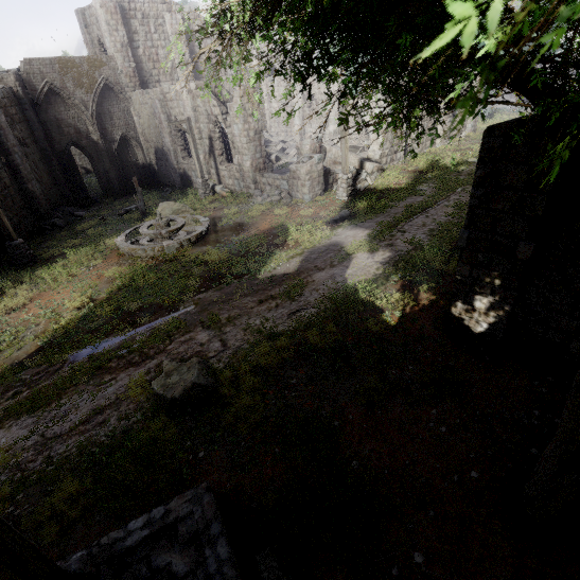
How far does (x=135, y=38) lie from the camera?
91.5 feet

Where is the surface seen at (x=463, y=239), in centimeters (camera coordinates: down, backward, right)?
(-108, -715, 371)

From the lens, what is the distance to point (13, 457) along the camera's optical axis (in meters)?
6.83

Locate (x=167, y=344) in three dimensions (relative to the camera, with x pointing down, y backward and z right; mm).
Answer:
(1493, -9374, -3363)

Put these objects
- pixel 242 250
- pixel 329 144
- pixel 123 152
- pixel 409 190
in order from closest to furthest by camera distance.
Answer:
pixel 242 250 < pixel 409 190 < pixel 329 144 < pixel 123 152

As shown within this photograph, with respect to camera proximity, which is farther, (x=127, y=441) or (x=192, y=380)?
(x=192, y=380)

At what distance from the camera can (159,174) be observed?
31.3 meters

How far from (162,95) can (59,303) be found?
19.5 metres

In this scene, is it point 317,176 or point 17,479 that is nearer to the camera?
point 17,479

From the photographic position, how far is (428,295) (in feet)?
32.3

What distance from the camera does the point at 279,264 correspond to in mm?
12422

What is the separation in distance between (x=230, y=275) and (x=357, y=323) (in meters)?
5.41

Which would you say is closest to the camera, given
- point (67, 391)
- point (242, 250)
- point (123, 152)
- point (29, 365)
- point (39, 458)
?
point (39, 458)

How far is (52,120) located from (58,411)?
86.1ft

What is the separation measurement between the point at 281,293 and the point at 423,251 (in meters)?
5.34

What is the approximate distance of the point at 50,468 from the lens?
662cm

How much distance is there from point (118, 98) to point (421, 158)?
2437cm

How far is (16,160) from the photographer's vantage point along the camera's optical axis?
2099cm

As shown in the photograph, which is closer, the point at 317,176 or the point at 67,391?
the point at 67,391

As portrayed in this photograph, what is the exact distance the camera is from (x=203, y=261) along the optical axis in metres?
13.7

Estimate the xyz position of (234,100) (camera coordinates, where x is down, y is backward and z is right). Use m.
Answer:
(-10.51, -19.17, -3.02)

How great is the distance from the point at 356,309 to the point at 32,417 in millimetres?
8230

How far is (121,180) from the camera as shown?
30.1 m
